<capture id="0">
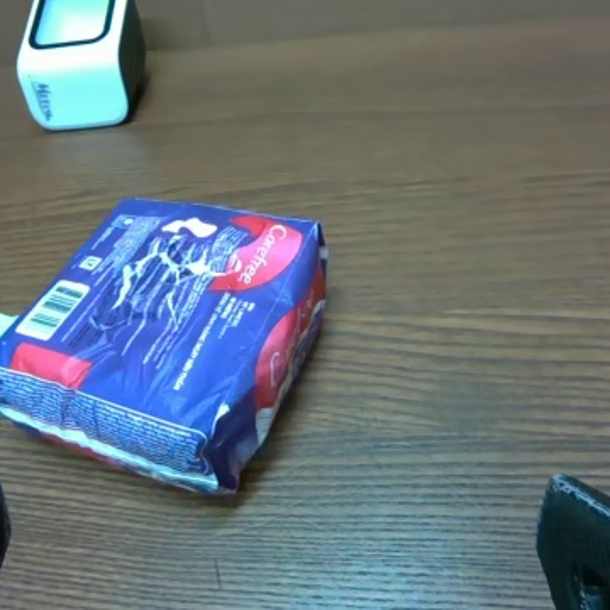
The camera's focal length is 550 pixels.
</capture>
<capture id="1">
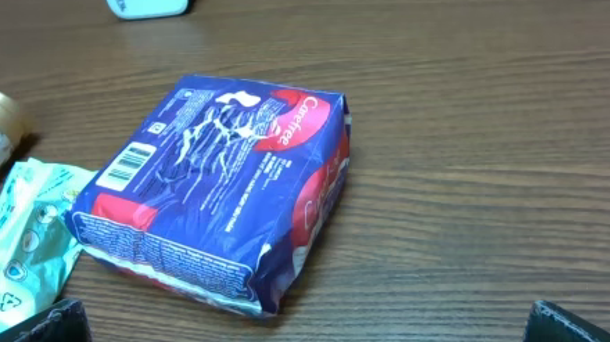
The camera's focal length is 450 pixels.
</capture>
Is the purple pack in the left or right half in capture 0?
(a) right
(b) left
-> (b)
